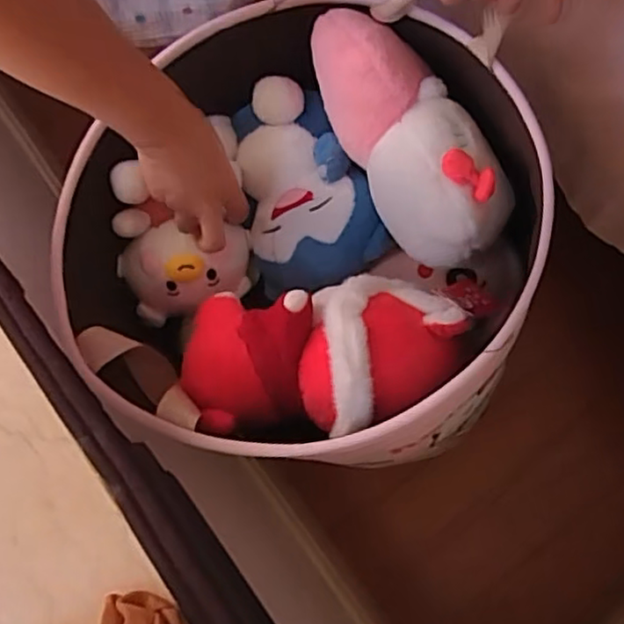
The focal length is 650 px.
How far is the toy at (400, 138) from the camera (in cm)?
51.5
